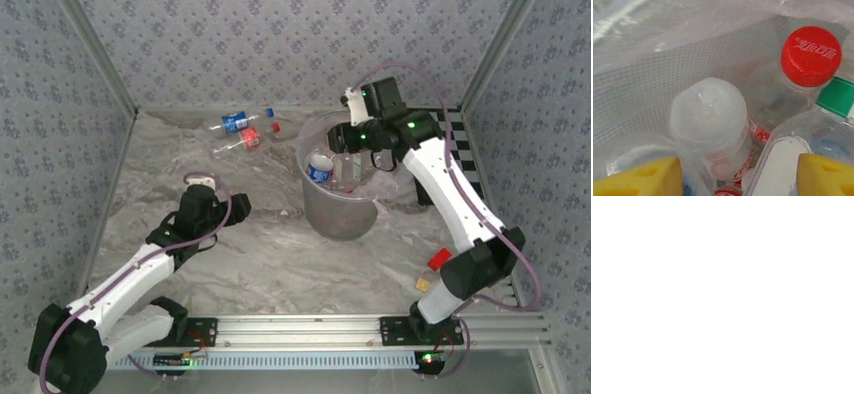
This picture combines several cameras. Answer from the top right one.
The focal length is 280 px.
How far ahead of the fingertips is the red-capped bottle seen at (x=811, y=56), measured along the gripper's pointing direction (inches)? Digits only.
2.4

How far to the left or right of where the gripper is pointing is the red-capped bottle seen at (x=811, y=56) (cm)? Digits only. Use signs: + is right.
3.7

